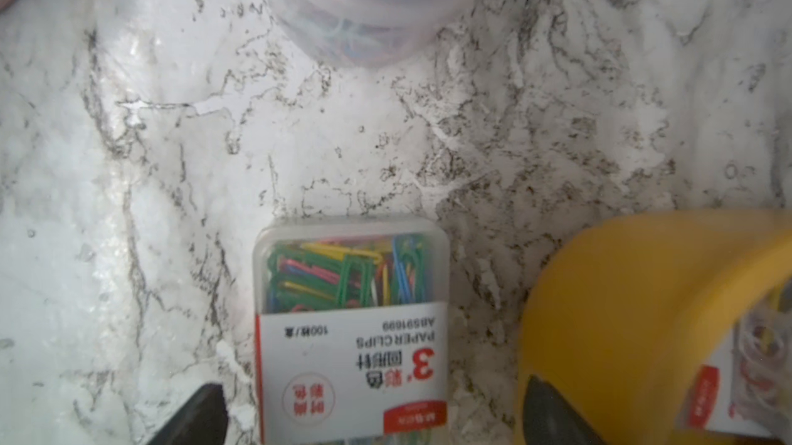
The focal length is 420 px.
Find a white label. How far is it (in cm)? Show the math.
Pixel: (352, 367)
Edge pixels: (260, 381), (447, 368)
Span in pixels = √((447 − 260)² + (381 − 368)²) = 187 px
Physical span ≈ 4.8 cm
Depth = focal length × physical span / span in pixels = 420 × 4.8 / 187 = 10.8 cm
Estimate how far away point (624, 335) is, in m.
0.092
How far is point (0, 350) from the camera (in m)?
0.117
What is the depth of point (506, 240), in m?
0.140
